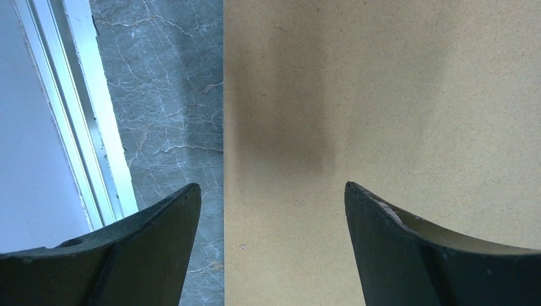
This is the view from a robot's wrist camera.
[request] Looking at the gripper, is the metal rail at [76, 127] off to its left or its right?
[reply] Left
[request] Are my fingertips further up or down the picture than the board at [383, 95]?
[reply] Down
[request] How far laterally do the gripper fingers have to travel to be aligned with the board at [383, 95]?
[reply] 0.060 meters to the right
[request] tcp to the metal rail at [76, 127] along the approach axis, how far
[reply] 0.061 meters
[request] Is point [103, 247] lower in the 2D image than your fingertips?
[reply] Yes
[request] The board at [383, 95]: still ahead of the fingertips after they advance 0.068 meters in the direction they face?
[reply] No
